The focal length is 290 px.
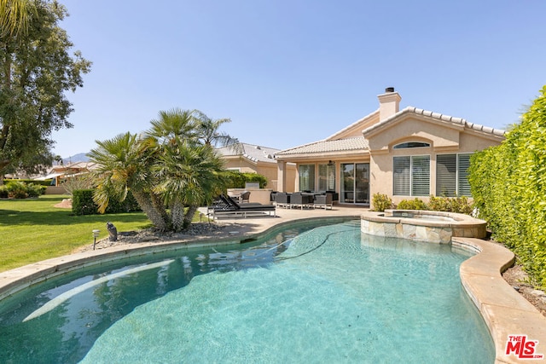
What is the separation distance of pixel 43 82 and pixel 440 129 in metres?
25.3

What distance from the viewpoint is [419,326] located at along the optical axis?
488cm

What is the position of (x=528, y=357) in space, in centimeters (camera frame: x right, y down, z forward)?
(286, 196, 321)

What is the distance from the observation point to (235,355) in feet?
13.6

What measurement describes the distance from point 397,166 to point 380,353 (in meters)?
15.7

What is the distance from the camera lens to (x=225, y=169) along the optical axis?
12.1 m

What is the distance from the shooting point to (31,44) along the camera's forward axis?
17609mm

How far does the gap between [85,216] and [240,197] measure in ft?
32.3

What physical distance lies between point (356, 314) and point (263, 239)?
6559mm

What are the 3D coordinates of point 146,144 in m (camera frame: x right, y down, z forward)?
(-4.72, -1.40, 10.70)

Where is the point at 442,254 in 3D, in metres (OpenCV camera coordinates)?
(5.58, 2.39, 9.46)

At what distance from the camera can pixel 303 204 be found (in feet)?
66.0

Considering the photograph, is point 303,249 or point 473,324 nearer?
point 473,324

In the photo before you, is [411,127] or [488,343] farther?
[411,127]

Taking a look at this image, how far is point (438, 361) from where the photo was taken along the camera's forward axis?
155 inches

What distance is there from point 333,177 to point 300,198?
495 centimetres

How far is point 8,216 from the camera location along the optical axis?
16.3 m

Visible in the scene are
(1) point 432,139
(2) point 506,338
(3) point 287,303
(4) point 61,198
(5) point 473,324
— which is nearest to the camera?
(2) point 506,338

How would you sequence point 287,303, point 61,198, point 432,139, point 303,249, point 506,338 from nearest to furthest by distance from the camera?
1. point 506,338
2. point 287,303
3. point 303,249
4. point 432,139
5. point 61,198

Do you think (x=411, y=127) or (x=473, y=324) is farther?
(x=411, y=127)

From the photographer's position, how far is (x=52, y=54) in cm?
1933

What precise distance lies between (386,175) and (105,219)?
53.9 feet

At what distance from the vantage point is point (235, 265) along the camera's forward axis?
838 centimetres
